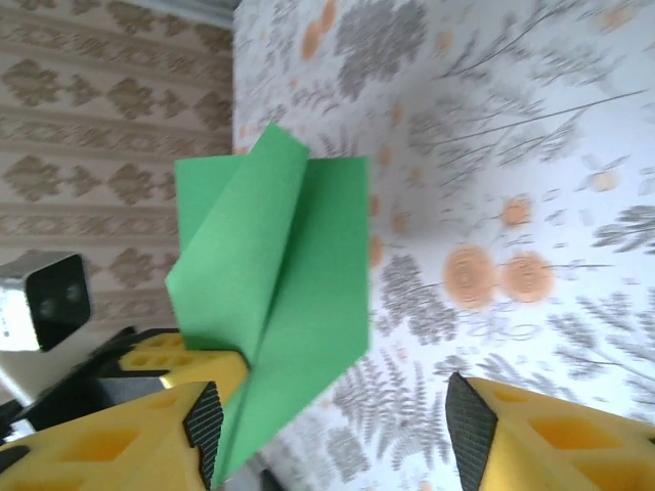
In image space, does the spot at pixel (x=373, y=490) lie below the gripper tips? Yes.
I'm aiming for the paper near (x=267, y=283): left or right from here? Left.
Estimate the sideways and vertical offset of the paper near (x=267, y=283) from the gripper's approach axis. 3.1 cm to the left; 2.6 cm down.
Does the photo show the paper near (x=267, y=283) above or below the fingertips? Above.
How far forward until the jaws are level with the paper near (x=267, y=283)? 9.7 cm.
